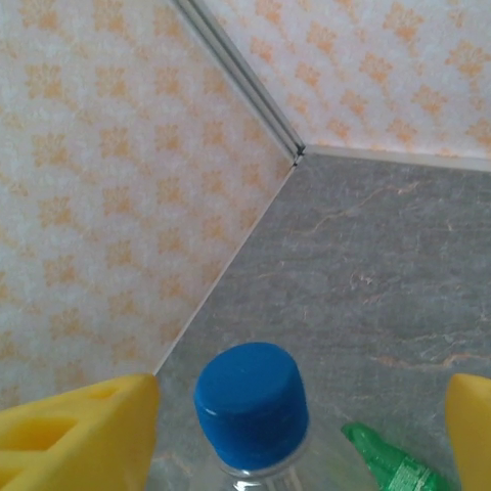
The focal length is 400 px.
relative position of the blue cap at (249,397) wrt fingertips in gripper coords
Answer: Left 0.015 m, down 0.013 m, forward 0.010 m.
